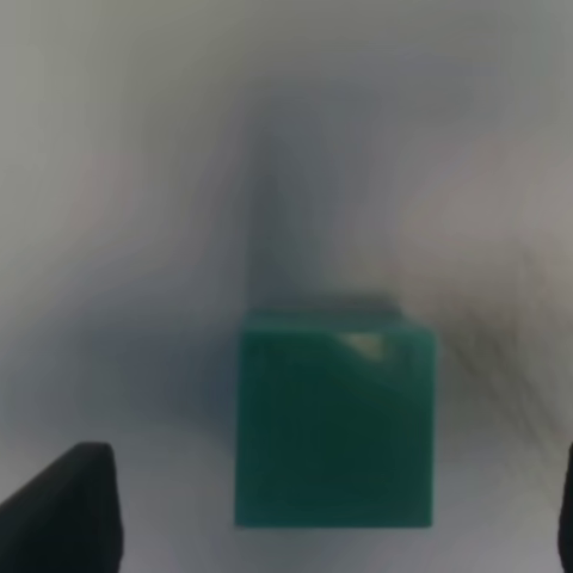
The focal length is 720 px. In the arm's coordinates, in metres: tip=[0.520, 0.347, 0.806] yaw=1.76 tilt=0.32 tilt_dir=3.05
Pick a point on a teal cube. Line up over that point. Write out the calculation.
Teal cube: at (334, 418)
Where the gripper would land: (335, 433)
Offset right in the picture ~ 0.000 m
Offset up in the picture ~ 0.003 m
Picture right, in the arm's axes = (cos(yaw), sin(yaw)) = (cos(1.76), sin(1.76)) = (-0.188, 0.982)
Picture up, in the arm's axes = (-sin(yaw), cos(yaw)) = (-0.982, -0.188)
Move = offset right * picture right + offset up * picture up = 0.000 * (-0.188, 0.982) + 0.003 * (-0.982, -0.188) = (-0.003, -0.001) m
Target = tip + move = (0.520, 0.347) + (-0.003, -0.001) = (0.517, 0.346) m
Length of the move = sqrt((-0.003)**2 + (-0.001)**2) = 0.003 m
Lined up already (within 0.02 m)? 0.003 < 0.02, so yes
